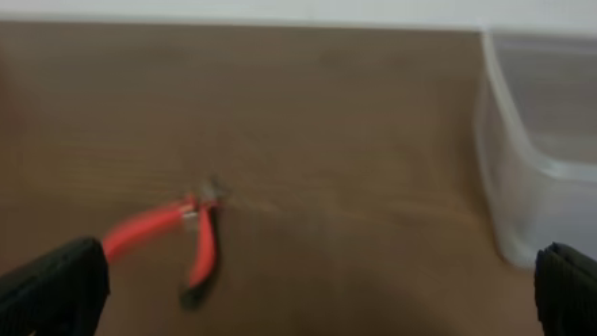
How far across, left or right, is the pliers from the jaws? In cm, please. 12.0 cm left
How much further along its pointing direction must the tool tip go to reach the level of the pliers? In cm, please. 17.7 cm
